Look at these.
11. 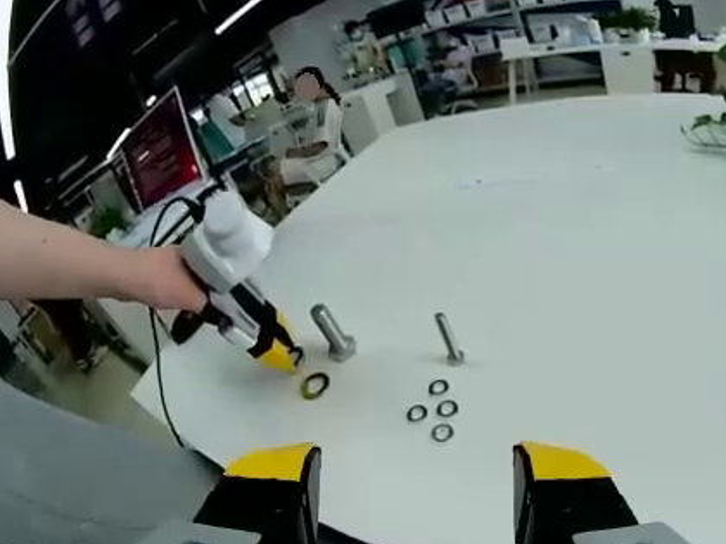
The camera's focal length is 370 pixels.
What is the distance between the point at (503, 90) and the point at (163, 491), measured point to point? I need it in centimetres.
Estimated: 518.2 cm.

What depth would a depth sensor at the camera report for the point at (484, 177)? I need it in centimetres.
Approximately 65.0 cm.

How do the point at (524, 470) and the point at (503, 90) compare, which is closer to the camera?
The point at (524, 470), I think.

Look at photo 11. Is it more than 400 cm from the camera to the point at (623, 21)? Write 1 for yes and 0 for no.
0

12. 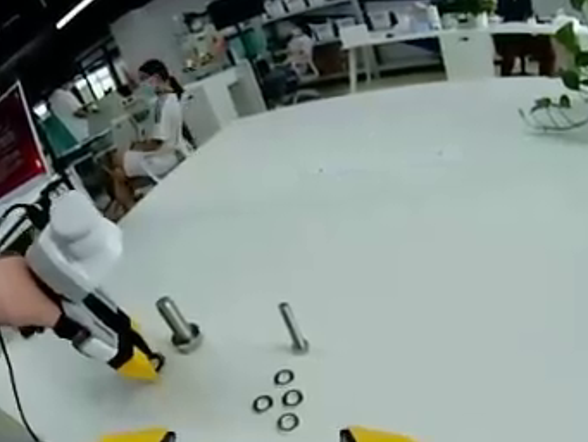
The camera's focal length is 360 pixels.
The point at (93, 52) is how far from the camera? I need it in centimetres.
That's 509.7 cm.

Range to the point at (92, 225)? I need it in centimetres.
Somewhere near 25.6 cm.

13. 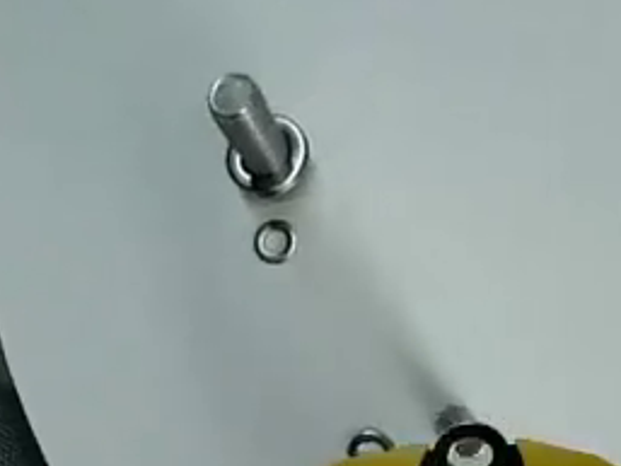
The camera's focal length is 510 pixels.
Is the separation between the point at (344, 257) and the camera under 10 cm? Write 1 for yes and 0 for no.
0

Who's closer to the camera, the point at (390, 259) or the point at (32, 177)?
It's the point at (390, 259).

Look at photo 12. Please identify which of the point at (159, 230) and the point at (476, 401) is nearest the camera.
The point at (476, 401).

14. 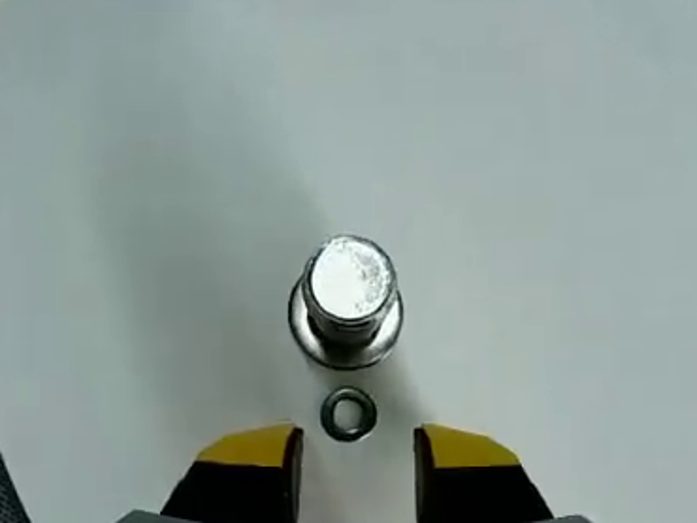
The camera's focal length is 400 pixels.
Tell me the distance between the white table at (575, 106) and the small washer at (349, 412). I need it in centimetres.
Estimated: 18.4 cm.

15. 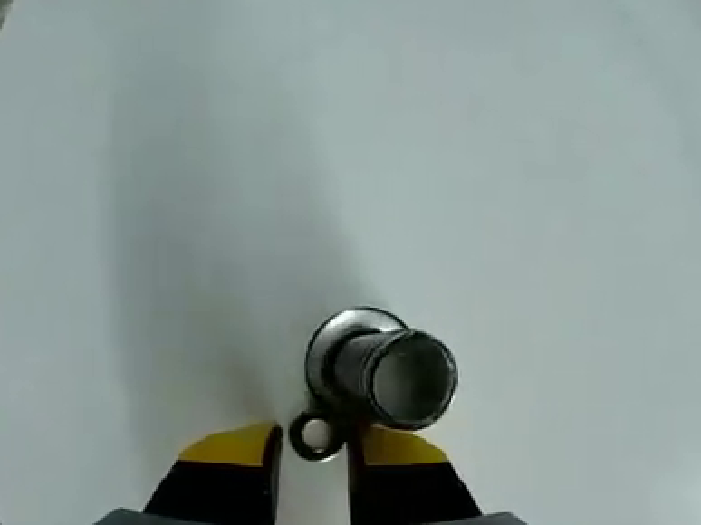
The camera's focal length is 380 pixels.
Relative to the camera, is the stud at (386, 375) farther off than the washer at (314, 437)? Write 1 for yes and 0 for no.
0

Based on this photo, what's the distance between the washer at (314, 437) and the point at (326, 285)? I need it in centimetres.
About 5.4 cm apart.

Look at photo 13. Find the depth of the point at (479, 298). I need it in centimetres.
Looks like 20.3 cm.

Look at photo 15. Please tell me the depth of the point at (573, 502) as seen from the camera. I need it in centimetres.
About 13.1 cm.

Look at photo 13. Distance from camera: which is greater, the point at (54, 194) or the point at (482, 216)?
I think the point at (54, 194).

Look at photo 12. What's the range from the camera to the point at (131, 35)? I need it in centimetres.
The depth is 526.9 cm.

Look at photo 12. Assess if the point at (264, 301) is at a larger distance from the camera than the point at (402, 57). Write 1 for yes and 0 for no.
0

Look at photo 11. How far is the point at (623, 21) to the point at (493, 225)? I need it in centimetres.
Somewhere around 323.1 cm.

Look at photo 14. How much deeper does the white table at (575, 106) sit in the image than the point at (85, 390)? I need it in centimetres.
Around 4.2 cm, I think.

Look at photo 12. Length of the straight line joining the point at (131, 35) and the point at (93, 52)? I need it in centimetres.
Looks like 70.9 cm.

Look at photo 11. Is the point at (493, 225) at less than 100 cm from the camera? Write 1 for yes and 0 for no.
1

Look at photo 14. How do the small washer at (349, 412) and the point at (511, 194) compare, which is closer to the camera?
The small washer at (349, 412) is the nearer one.

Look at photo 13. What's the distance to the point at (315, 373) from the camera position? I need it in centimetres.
I'd estimate 20.8 cm.

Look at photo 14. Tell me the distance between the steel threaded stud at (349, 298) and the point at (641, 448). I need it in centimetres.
I get 16.2 cm.

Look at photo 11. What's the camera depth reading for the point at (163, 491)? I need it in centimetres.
It's roughly 34.3 cm from the lens.

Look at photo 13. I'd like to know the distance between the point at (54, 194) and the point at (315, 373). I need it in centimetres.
~17.2 cm

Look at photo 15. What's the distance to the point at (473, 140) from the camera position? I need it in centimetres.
It's about 16.0 cm away.

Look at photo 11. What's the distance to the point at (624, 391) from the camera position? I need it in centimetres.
Somewhere near 22.8 cm.

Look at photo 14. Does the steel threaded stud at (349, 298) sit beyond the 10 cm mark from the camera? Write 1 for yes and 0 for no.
0

